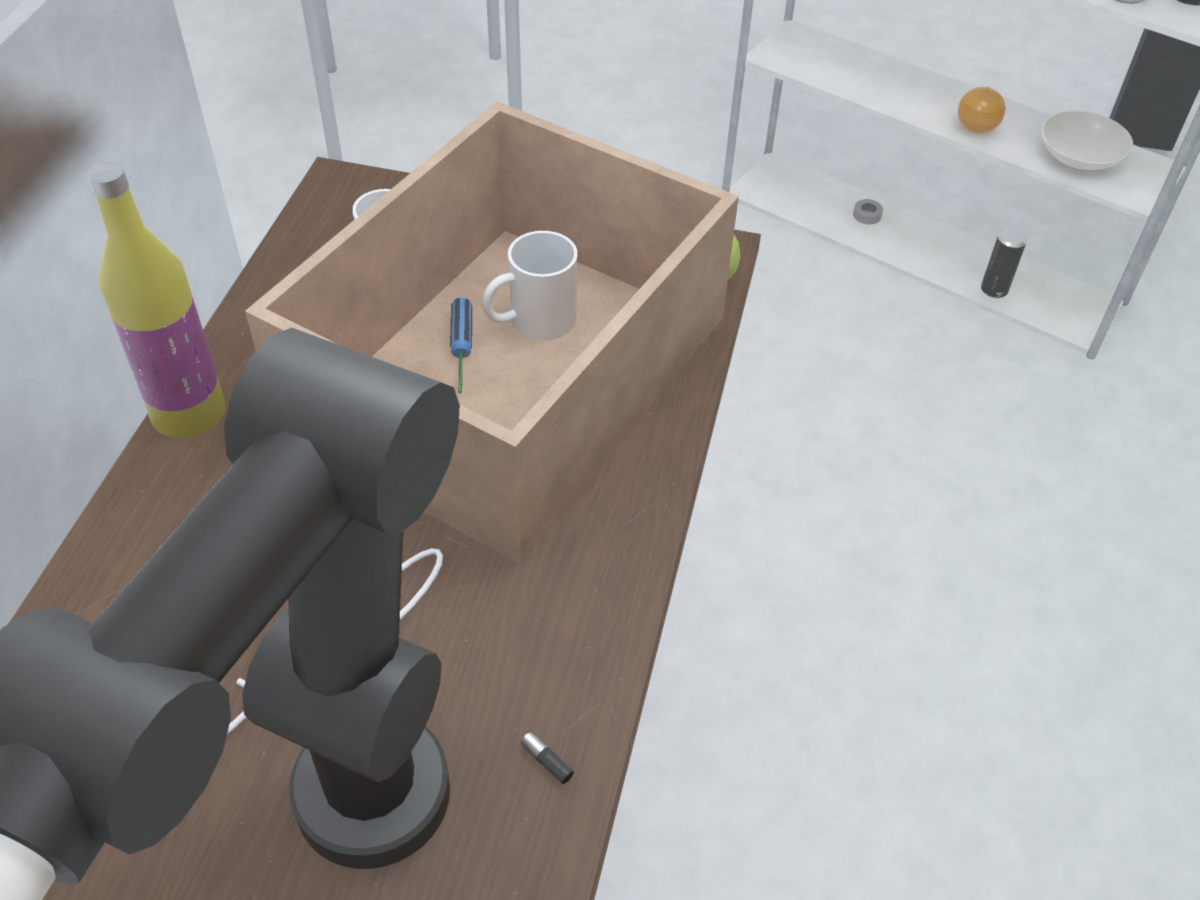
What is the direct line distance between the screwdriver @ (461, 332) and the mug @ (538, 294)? The vector from the screwdriver @ (461, 332) to the mug @ (538, 294) has a length of 0.10 m.
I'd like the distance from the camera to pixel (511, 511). The distance between the lens and pixel (511, 511) is 1.11 m.
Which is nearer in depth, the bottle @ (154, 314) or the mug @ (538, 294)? Weighing the bottle @ (154, 314) against the mug @ (538, 294) for camera distance, the nearer is the bottle.
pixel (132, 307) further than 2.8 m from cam no
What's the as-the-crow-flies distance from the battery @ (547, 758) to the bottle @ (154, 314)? Taking depth into account, the battery @ (547, 758) and the bottle @ (154, 314) are 0.54 m apart.
